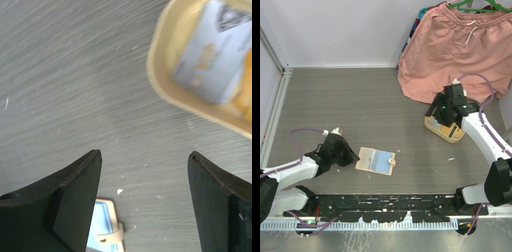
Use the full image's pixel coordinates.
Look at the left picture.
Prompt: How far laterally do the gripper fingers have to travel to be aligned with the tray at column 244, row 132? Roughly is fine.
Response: 9 cm to the right

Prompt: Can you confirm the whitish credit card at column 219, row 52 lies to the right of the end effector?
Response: yes

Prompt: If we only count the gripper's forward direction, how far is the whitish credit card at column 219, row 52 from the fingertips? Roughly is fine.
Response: 12 cm

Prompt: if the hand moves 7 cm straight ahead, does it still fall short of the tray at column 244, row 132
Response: no

